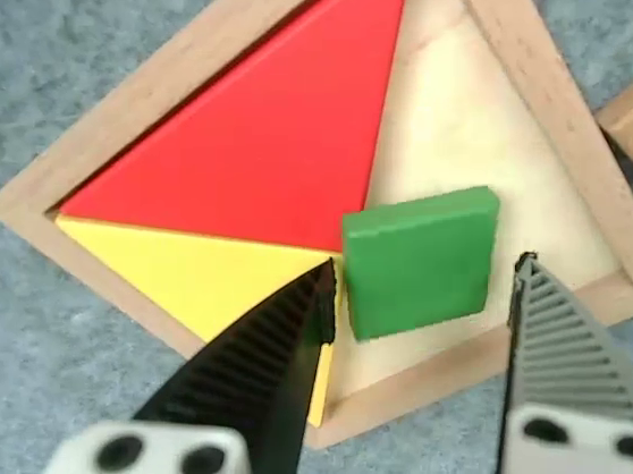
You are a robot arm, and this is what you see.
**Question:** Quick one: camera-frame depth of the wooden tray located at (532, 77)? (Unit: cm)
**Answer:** In camera coordinates, the wooden tray located at (532, 77) has a depth of 10 cm.

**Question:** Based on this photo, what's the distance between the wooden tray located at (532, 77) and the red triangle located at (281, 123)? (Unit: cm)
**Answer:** A straight line from the wooden tray located at (532, 77) to the red triangle located at (281, 123) would be 5 cm long.

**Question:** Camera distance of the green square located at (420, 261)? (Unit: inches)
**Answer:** The camera is separated from the green square located at (420, 261) by 5 in.

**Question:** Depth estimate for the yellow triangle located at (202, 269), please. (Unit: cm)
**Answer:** From the viewpoint of this photo, the yellow triangle located at (202, 269) is 13 cm away.

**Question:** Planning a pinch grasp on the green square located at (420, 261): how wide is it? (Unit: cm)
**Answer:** The green square located at (420, 261) is approximately 4 cm in width.

